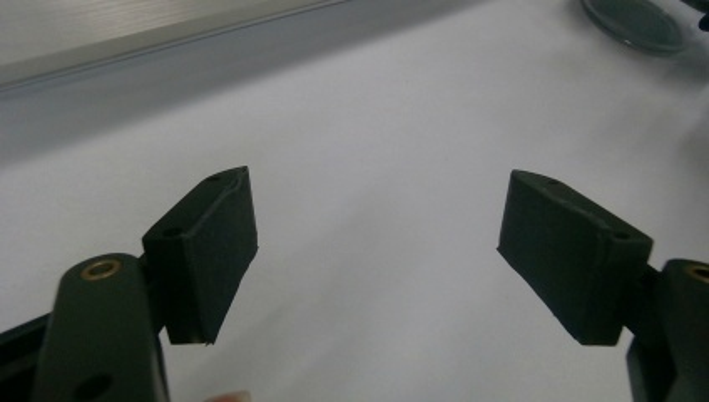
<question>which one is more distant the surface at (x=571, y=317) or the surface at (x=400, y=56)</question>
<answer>the surface at (x=400, y=56)</answer>
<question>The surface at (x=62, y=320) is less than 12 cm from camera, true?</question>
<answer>yes</answer>
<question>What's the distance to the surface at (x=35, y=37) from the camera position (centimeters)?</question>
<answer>approx. 17.9 cm</answer>
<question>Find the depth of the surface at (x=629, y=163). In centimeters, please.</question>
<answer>approx. 25.5 cm</answer>
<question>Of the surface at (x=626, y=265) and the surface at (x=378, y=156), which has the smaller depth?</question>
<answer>the surface at (x=626, y=265)</answer>
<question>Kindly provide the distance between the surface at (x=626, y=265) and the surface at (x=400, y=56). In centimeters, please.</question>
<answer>approx. 22.0 cm</answer>
